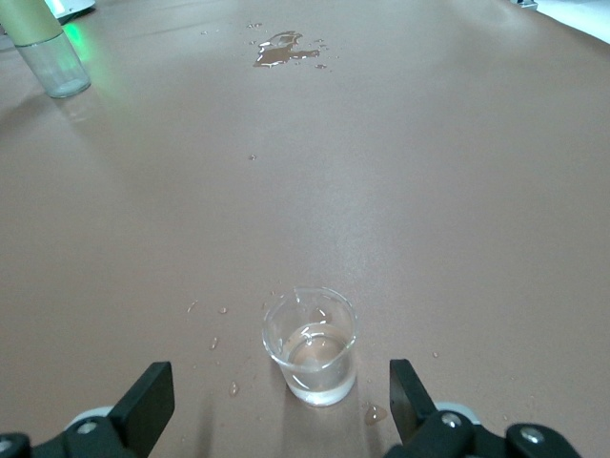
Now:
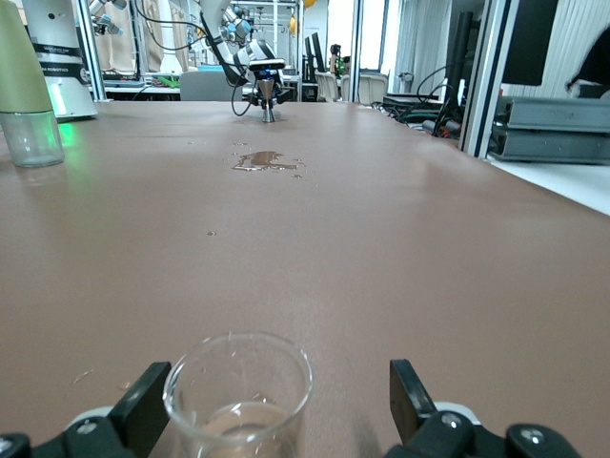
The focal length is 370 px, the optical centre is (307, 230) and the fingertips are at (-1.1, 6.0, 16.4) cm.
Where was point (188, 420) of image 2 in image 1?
[278, 346]
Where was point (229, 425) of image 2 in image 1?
[302, 339]
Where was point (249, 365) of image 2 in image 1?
[310, 305]
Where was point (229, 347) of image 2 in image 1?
[295, 297]
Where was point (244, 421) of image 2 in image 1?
[312, 335]
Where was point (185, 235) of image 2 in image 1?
[229, 162]
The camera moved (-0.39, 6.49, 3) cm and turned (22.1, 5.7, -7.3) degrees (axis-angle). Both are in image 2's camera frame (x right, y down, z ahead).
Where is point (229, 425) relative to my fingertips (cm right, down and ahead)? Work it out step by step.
In image 1: (302, 339)
Lens distortion: small
With the camera's turn undone = (302, 339) rotated by (-22.1, -5.7, 7.3) degrees = (231, 521)
Shift in y = 521 - 425 = 96 px
Pixels from centre = 521 - 230 = 291 px
Depth = (focal length × move down - pixels from centre × move ahead) / shift = (370 × 6.49 - 291 × 3) / 96 = (2401.3 - 873) / 96 = 1528.3 / 96 = 15.9 cm
Right of the camera = (x - centre x) × depth / focal length = (229 - 307) × 15.9 / 370 = -3.4 cm
Down from the camera = (y - centre y) × depth / focal length = (425 - 230) × 15.9 / 370 = 8.4 cm
From the fingertips = (right, down, depth) - fingertips = (-3.4, 8.4, 15.9) - (-1.1, 6.0, 16.4) = (-2.3, 2.4, -0.5) cm
Between the fingers? no
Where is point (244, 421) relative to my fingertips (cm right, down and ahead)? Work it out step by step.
In image 1: (312, 335)
Lens distortion: small
With the camera's turn undone = (312, 335) rotated by (-22.1, -5.7, 7.3) degrees = (245, 517)
Shift in y = 517 - 421 = 96 px
Pixels from centre = 517 - 230 = 287 px
Depth = (focal length × move down - pixels from centre × move ahead) / shift = (370 × 6.49 - 287 × 3) / 96 = (2401.3 - 861) / 96 = 1540.3 / 96 = 16.0 cm
Right of the camera = (x - centre x) × depth / focal length = (244 - 307) × 16.0 / 370 = -2.7 cm
Down from the camera = (y - centre y) × depth / focal length = (421 - 230) × 16.0 / 370 = 8.3 cm
From the fingertips = (right, down, depth) - fingertips = (-2.7, 8.3, 16.0) - (-1.1, 6.0, 16.4) = (-1.6, 2.3, -0.4) cm
Between the fingers? no
